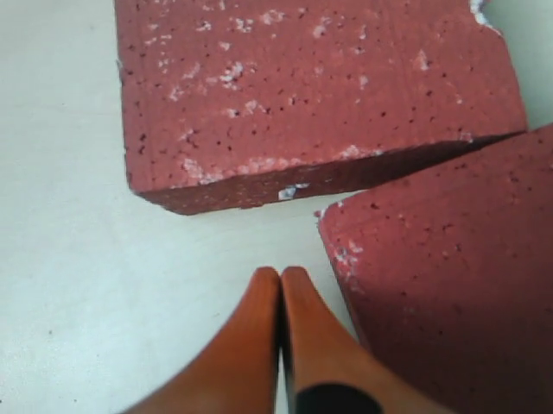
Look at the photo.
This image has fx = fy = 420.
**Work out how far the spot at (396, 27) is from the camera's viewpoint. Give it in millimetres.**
Approximately 141 millimetres.

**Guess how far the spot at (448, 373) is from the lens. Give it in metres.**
I'd say 0.111 metres.

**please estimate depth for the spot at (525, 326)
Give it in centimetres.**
It's about 11.2 centimetres away.

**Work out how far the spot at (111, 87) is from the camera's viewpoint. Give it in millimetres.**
Roughly 189 millimetres.

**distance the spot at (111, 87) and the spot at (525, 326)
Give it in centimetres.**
Around 17.7 centimetres, point to point.

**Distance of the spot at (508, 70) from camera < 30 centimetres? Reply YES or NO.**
YES

